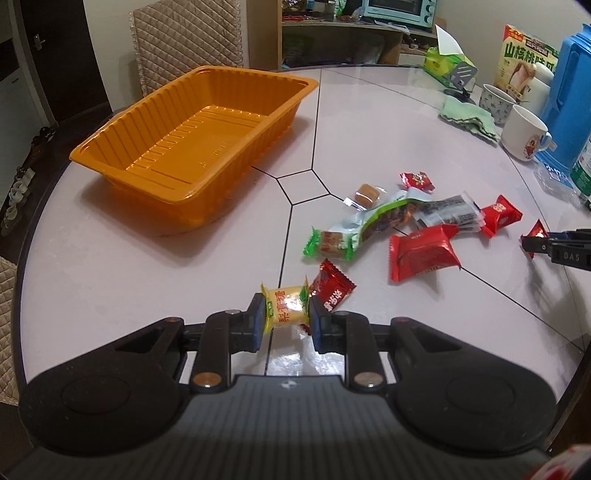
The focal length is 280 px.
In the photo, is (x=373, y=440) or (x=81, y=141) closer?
(x=373, y=440)

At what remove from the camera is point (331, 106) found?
0.429 metres

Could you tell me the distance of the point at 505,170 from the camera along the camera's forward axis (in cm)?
35.0

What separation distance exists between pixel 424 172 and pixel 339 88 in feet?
0.940

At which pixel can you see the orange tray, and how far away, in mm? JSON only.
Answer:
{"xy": [84, 150], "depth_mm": 258}

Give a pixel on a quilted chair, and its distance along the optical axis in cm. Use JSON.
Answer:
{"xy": [184, 41], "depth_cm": 82.2}

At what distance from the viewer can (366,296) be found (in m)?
0.223

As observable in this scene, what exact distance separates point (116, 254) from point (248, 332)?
0.217m

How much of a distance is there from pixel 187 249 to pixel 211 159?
13.3 cm

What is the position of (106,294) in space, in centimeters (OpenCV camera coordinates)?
(-17.2, 5.7, 21.5)

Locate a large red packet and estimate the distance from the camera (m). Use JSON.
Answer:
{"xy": [424, 255], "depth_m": 0.211}

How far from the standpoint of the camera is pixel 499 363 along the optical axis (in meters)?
0.053

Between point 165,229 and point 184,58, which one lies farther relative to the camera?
point 184,58

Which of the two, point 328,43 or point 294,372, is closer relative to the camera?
point 294,372

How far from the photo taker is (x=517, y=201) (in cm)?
30.3

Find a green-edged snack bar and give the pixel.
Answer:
(354, 229)

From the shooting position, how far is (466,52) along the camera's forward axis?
910mm

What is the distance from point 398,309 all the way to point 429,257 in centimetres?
5.1

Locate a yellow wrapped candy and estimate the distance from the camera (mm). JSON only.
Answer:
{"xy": [287, 304], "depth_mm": 157}

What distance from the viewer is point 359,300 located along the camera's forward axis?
0.722 feet

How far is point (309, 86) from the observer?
327 mm

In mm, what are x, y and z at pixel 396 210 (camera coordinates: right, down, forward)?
(100, -22, 244)

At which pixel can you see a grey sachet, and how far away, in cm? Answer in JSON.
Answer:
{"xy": [447, 212], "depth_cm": 25.0}
